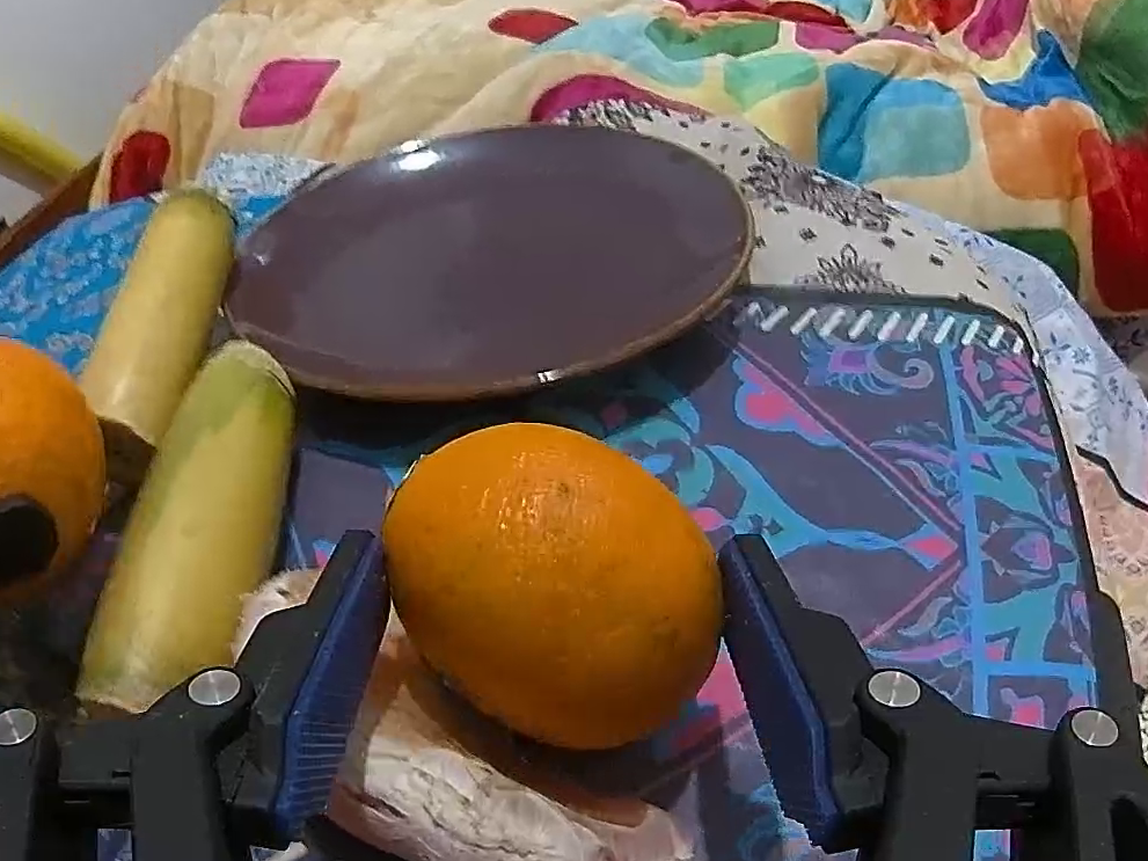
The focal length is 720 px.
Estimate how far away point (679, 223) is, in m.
0.26
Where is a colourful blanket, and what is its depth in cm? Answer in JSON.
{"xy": [1136, 132], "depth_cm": 40.3}
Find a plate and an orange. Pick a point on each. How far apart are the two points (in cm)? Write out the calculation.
Plate: at (487, 263), depth ~ 26.9 cm
Orange: at (551, 577), depth ~ 10.0 cm
Offset in the image plane ~ 7.5 cm
Depth offset = 26.9 - 10.0 = 16.9 cm
Total distance = sqrt(offset in the image plane**2 + depth offset**2) = sqrt(7.5**2 + 16.9**2) = 18.5 cm
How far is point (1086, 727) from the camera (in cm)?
5.9
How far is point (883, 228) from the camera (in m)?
0.28
